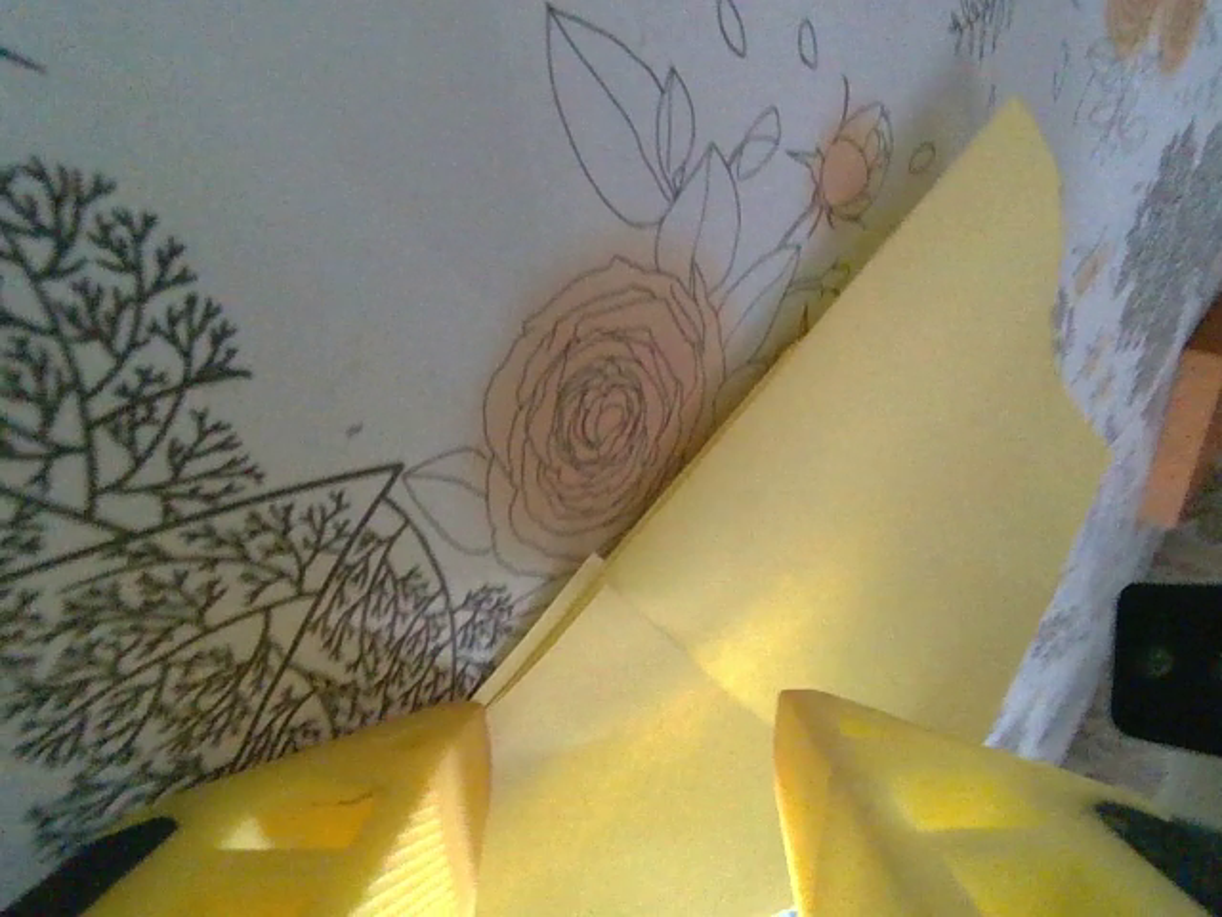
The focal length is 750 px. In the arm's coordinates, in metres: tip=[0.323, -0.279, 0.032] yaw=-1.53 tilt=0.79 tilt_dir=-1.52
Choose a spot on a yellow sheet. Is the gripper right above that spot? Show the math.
Yellow sheet: pixel (863, 543)
Spot straight below the gripper: (572, 688)
Gap right in the picture ≈ 0.065 m
Gap up in the picture ≈ -0.004 m
Picture right, in the arm's axes = (cos(yaw), sin(yaw)) = (cos(-1.53), sin(-1.53)) = (0.041, -0.999)
Picture up, in the arm's axes = (-sin(yaw), cos(yaw)) = (0.999, 0.041)
Move = gap right × picture right + gap up × picture up = 0.065 × (0.041, -0.999) + (-0.004) × (0.999, 0.041) = (-0.001, -0.065) m
New position = tip + move = (0.323, -0.279) + (-0.001, -0.065) = (0.322, -0.344) m
Distance to move = √((-0.001)² + (-0.065)²) = 0.065 m
Lined up (within 0.02 m)? 0.065 ≥ 0.02, so no
